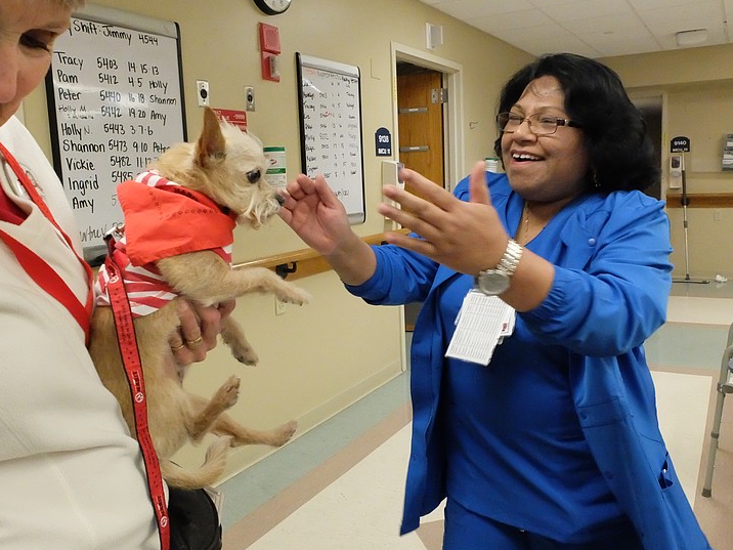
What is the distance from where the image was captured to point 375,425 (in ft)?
12.3

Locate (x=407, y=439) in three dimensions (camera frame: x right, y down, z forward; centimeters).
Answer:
(24, 95, 349)

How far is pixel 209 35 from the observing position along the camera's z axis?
294cm

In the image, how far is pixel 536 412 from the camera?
1.34 m

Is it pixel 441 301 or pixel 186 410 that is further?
pixel 441 301

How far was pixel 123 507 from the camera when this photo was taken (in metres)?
0.73

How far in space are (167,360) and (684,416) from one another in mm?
3432

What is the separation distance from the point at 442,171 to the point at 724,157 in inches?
183

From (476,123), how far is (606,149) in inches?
188

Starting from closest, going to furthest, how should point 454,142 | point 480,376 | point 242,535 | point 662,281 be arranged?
1. point 662,281
2. point 480,376
3. point 242,535
4. point 454,142

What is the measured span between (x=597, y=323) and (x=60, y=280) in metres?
0.82

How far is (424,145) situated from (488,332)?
15.3 feet

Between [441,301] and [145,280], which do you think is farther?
[441,301]

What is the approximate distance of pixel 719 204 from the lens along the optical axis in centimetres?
826

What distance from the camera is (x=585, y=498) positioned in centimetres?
131

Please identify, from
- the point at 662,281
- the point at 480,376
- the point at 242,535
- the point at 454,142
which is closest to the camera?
the point at 662,281

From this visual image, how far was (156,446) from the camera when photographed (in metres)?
1.20

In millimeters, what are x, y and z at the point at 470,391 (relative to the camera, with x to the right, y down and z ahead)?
(246, 276, 1440)

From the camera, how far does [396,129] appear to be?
4.62 meters

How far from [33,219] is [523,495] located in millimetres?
1132

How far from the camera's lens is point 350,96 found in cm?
402

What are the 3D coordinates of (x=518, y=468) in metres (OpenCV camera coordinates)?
(0.34, 0.44, 1.37)

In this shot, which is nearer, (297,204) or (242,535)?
(297,204)
